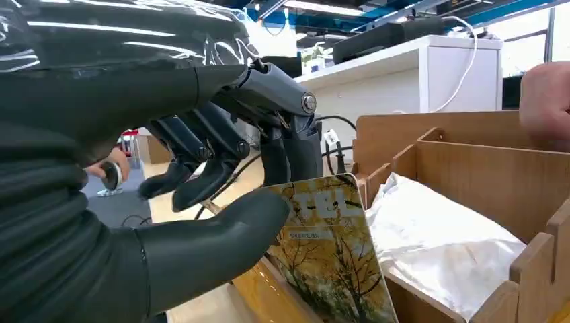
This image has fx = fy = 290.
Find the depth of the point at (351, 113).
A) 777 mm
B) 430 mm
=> A
